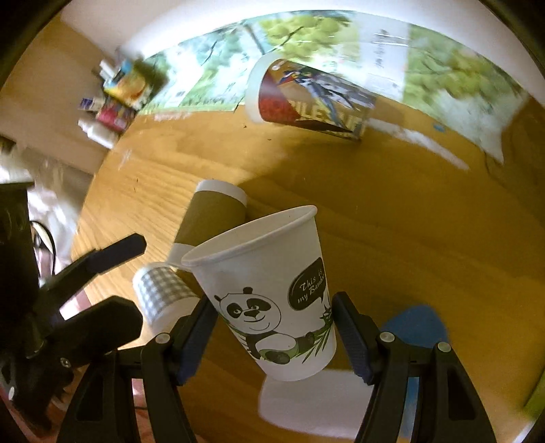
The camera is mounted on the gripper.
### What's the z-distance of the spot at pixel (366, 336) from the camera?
about 7.7 cm

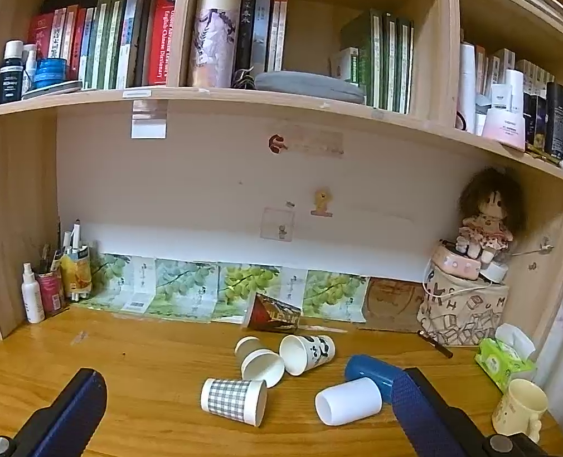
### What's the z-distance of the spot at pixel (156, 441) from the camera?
about 37.6 cm

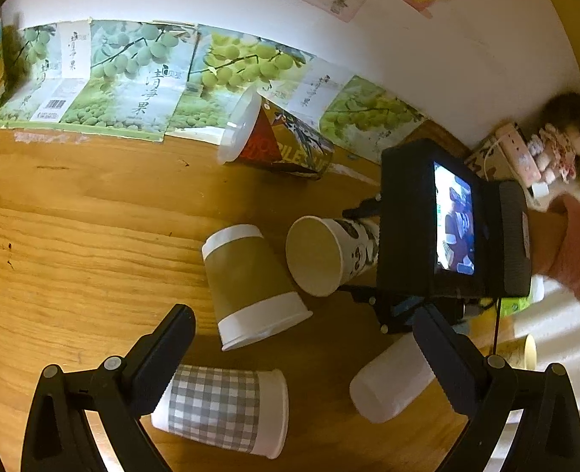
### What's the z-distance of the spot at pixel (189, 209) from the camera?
about 24.0 cm

